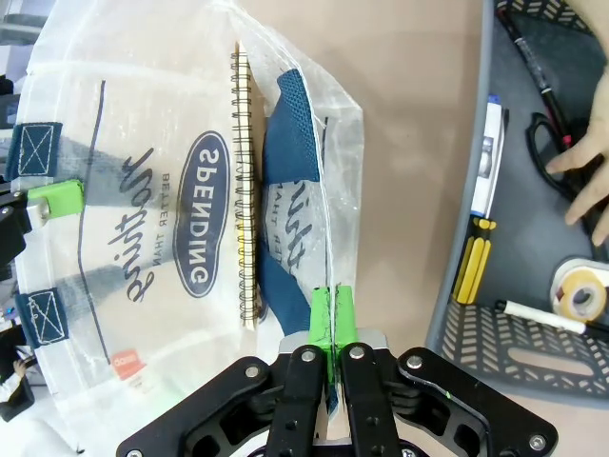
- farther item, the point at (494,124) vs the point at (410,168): point at (410,168)
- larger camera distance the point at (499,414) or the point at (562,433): point at (562,433)
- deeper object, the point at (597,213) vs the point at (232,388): point at (597,213)
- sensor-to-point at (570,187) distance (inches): 9.9
